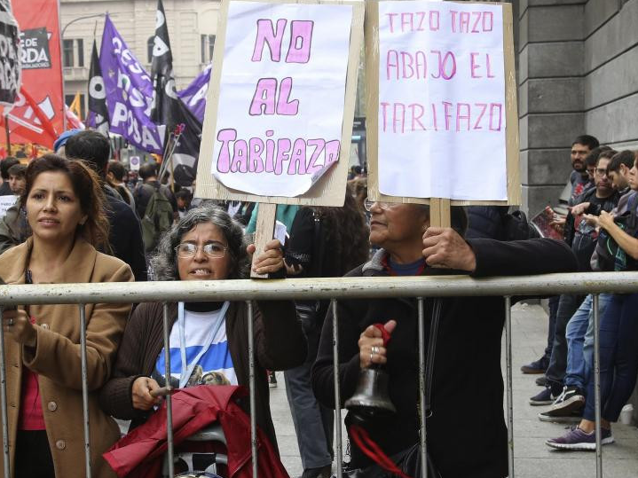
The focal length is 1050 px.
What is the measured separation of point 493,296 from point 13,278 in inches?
64.7

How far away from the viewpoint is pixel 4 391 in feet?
9.91

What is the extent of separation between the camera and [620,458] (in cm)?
663

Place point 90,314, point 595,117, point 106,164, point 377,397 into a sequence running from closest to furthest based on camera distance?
point 377,397
point 90,314
point 106,164
point 595,117

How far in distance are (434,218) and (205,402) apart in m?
0.84

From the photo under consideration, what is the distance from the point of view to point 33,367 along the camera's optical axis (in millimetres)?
3124

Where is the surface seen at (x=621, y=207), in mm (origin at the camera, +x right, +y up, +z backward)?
(2082, 219, -7371)

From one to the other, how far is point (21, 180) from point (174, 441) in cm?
337

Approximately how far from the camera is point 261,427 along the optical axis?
319 cm

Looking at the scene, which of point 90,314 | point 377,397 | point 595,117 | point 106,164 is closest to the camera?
point 377,397

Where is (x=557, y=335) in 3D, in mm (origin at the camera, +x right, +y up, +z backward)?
(1829, -745, -8158)

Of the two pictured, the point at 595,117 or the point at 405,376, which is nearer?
the point at 405,376

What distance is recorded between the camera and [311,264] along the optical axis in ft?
21.7

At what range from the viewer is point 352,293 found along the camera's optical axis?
281cm

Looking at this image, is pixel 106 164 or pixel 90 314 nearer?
pixel 90 314

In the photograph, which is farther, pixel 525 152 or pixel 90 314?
pixel 525 152

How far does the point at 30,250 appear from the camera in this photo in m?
3.66

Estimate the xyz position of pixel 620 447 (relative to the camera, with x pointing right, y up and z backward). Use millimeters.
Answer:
(1961, -1360, -6930)

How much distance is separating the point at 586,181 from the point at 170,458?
25.7 ft

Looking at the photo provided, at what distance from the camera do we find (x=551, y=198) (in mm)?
15262

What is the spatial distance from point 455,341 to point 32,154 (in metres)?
23.3

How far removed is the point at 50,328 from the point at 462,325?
1.34m

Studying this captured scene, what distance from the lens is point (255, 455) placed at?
9.48ft
